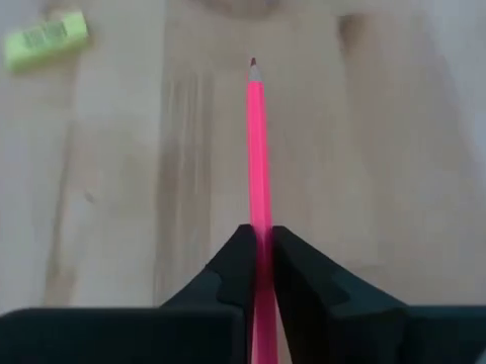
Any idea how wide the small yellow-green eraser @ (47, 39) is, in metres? around 0.021 metres
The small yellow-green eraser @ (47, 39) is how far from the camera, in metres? around 0.173 metres
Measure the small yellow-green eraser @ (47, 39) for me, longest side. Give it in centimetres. around 4.9 centimetres
